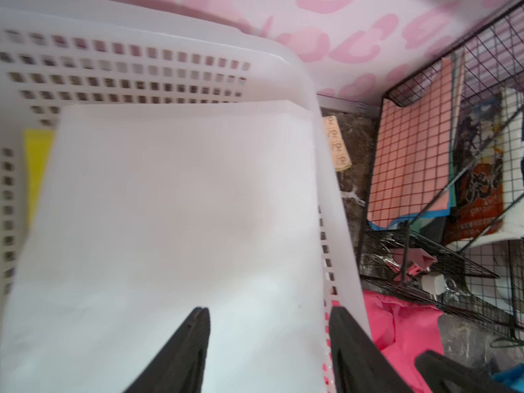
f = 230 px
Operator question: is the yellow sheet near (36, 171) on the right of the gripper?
No

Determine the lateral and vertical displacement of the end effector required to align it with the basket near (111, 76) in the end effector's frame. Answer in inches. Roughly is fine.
Left by 5 inches, up by 3 inches

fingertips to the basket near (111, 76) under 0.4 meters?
Yes

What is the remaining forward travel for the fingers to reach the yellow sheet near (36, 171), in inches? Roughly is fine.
4 inches

